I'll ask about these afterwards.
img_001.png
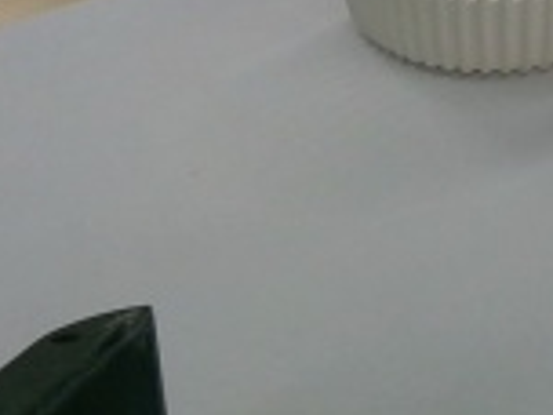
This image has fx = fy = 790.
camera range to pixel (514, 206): 9 in
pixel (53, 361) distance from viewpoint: 3 in
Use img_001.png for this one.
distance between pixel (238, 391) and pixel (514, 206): 4 in
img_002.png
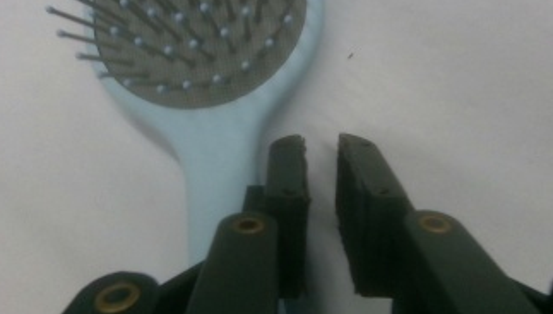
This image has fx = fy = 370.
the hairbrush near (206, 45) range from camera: 4 in
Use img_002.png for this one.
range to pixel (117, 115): 5 in
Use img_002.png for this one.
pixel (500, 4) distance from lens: 5 in
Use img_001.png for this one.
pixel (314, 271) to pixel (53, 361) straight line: 6 in
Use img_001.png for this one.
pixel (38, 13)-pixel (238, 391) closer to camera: pixel (238, 391)
